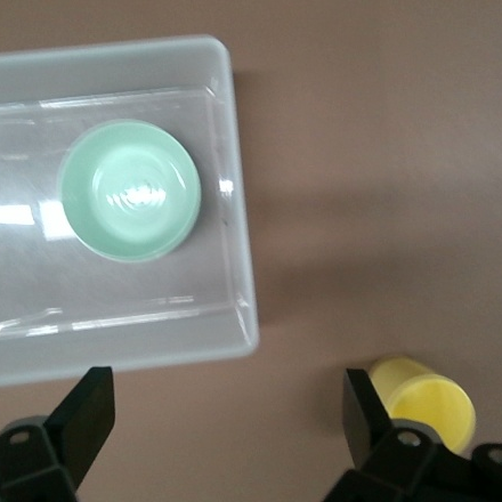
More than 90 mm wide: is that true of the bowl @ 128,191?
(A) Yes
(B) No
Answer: (A) Yes
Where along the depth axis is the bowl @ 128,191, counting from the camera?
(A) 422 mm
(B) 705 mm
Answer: (A) 422 mm
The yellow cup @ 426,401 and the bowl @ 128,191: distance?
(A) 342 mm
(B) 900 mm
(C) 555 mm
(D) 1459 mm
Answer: (A) 342 mm
